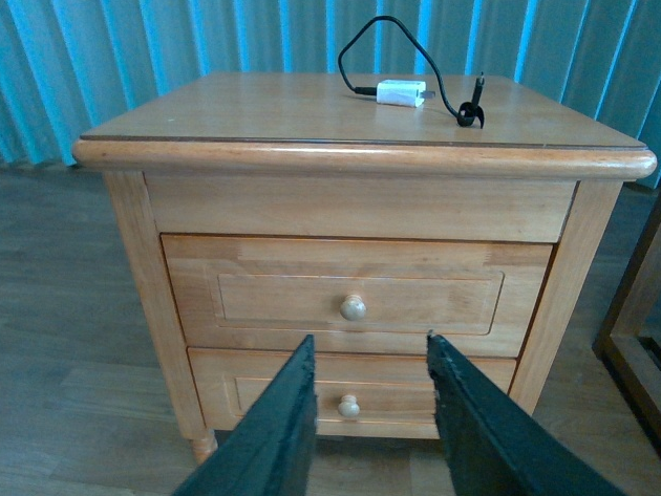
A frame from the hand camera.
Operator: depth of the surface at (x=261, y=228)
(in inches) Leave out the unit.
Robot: 14.6
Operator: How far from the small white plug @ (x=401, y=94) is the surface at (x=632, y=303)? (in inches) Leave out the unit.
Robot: 23.4
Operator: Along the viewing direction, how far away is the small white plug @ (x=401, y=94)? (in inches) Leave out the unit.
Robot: 17.2
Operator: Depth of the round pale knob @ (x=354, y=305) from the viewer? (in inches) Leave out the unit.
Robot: 15.6
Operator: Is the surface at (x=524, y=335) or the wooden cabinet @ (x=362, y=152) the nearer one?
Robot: wooden cabinet @ (x=362, y=152)
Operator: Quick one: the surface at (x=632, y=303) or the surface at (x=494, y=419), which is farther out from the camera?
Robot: surface at (x=632, y=303)
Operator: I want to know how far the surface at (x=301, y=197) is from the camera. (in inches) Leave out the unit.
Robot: 13.9
